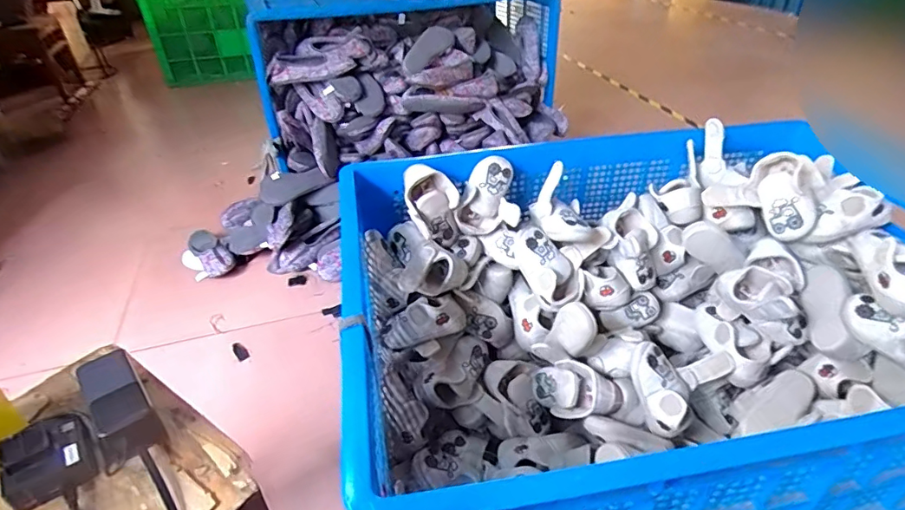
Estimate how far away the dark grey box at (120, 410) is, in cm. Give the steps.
Opposite edges: (93, 358), (135, 455)
Physical span ~ 11.9 cm
Span in pixels = sqrt((135 - 93)**2 + (455 - 358)**2) = 106 px
Focal length ~ 500 px
Distance = focal length * physical span / span in pixels = 500 * 11.9 / 106 = 56.1 cm
